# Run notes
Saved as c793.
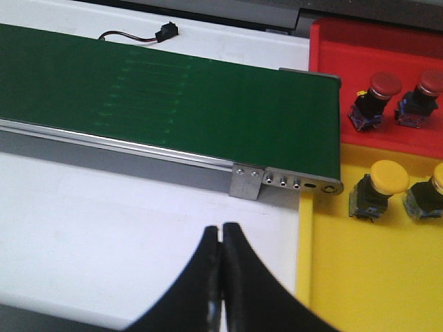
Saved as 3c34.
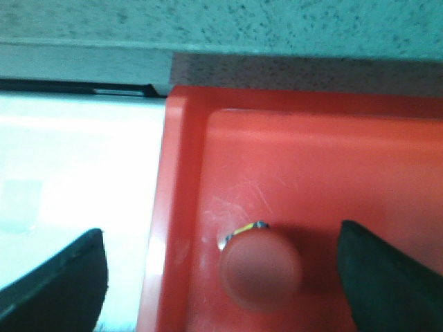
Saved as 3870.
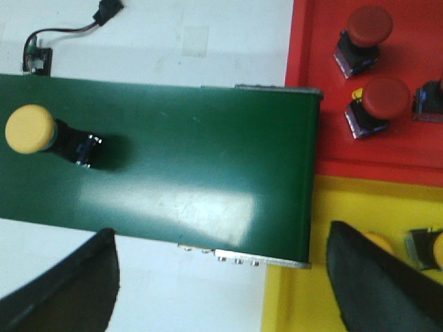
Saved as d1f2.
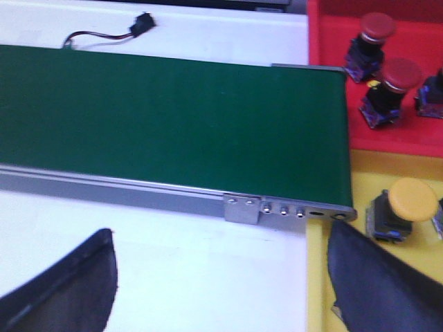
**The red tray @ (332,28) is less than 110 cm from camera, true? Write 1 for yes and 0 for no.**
1

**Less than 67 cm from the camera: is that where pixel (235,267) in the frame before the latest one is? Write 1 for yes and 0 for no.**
1

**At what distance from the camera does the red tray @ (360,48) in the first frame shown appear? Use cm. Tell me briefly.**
56.5 cm from the camera.

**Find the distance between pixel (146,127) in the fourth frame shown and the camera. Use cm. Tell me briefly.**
Estimated at 33.0 cm.

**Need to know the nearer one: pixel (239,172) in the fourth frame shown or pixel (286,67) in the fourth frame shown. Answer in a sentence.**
Pixel (239,172) in the fourth frame shown is closer to the camera.

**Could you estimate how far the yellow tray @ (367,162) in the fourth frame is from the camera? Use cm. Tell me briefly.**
Estimated at 36.6 cm.

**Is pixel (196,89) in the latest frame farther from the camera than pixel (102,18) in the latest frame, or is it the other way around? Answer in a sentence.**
Pixel (102,18) in the latest frame is the more distant one.

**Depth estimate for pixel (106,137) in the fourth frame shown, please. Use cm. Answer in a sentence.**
I'd estimate 32.6 cm.

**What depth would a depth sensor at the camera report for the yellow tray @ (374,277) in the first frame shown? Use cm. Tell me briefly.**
35.5 cm.

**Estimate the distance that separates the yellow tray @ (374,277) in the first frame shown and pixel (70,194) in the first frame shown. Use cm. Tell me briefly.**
Just about 34.5 cm.

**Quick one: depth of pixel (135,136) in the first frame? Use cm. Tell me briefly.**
Around 36.1 cm.

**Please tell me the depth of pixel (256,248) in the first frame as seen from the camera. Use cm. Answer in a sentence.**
Its depth is about 37.2 cm.

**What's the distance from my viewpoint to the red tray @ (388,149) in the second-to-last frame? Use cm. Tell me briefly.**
Close to 34.8 cm.

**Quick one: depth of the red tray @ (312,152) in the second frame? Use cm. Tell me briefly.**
Close to 23.7 cm.

